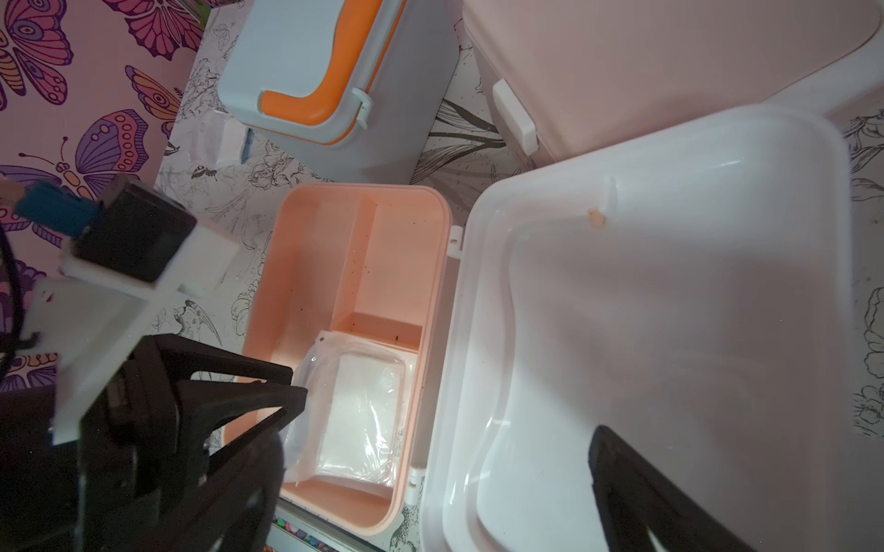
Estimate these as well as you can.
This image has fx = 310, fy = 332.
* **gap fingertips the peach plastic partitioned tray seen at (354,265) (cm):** 18
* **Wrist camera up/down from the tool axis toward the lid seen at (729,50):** up
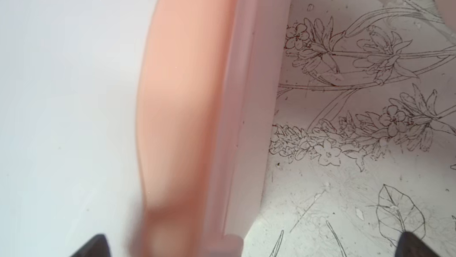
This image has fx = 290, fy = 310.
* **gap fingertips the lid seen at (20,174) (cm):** 10
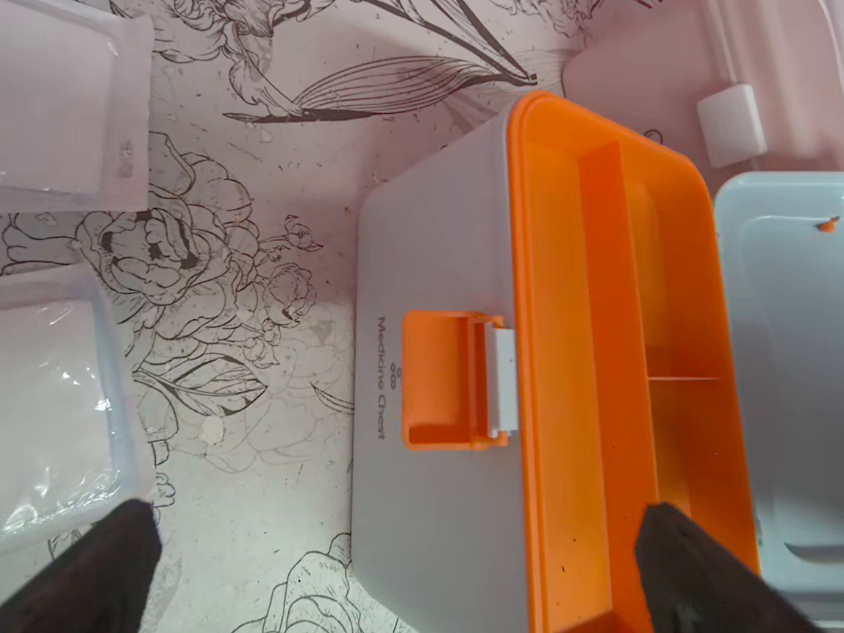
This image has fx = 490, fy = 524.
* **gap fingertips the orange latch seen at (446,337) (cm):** 9
